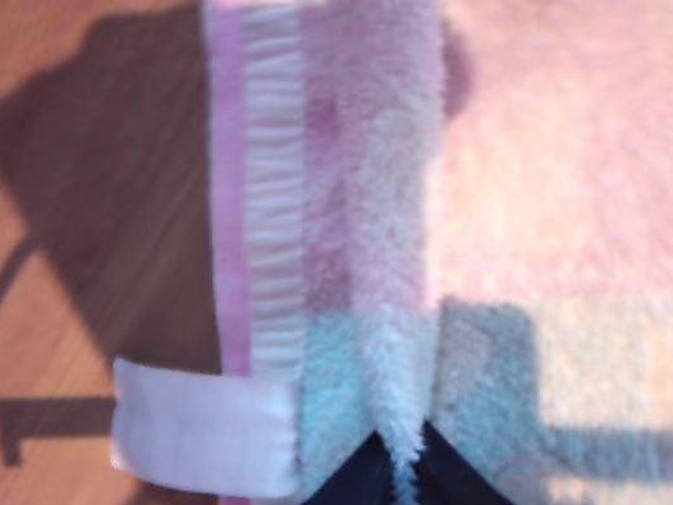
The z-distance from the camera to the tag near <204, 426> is 14.9 cm.
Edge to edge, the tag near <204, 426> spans 3.1 cm.
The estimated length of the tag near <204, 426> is 4.8 cm.
